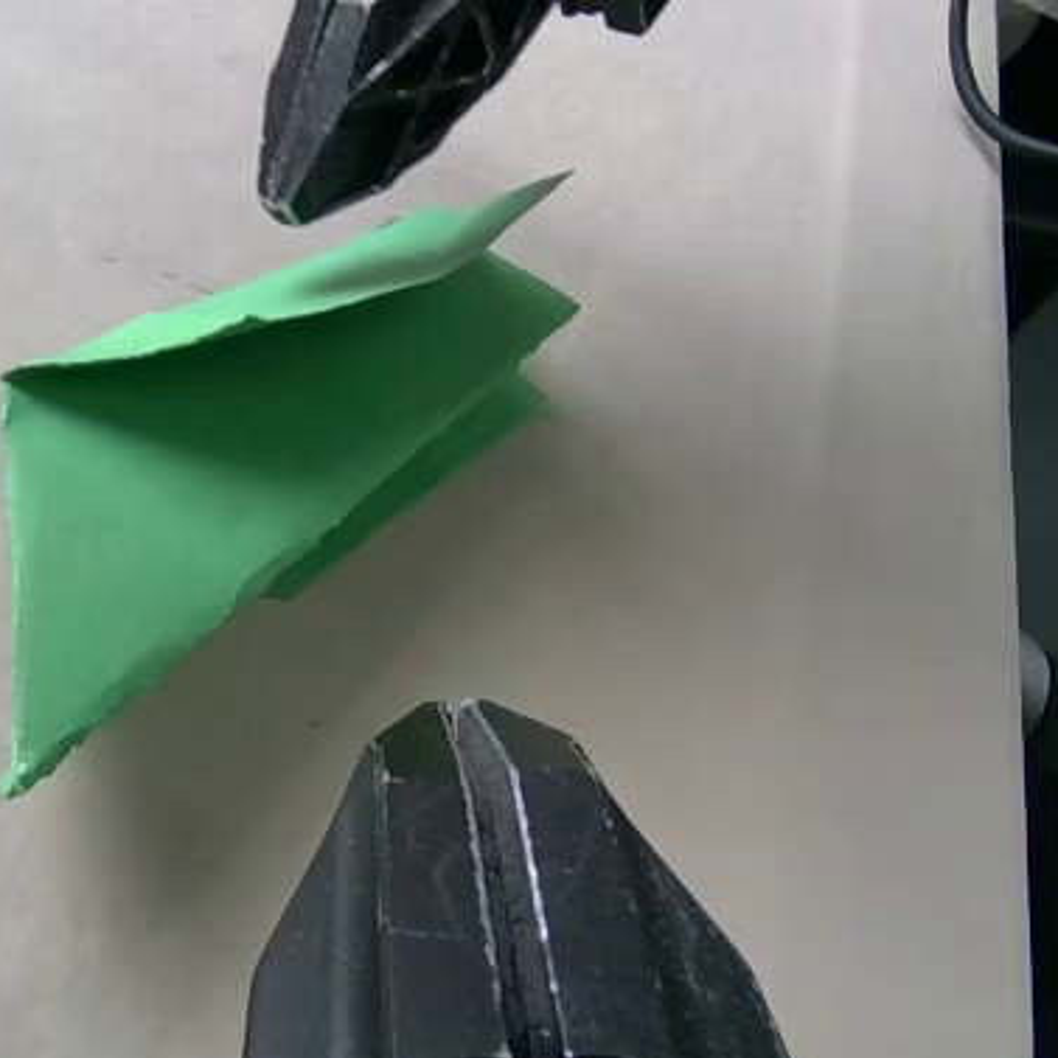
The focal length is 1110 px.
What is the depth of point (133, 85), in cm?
22.1
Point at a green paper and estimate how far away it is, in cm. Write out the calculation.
Location: (217, 447)
Edges: (153, 314), (334, 561)
Span in the image = √((334 - 153)² + (561 - 314)²) = 306 px
Real span ≈ 5.0 cm
Distance = focal length · real span / span in the image = 1110 · 5.0 / 306 = 18.1 cm
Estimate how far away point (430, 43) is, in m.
0.155
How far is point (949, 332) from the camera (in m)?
0.273
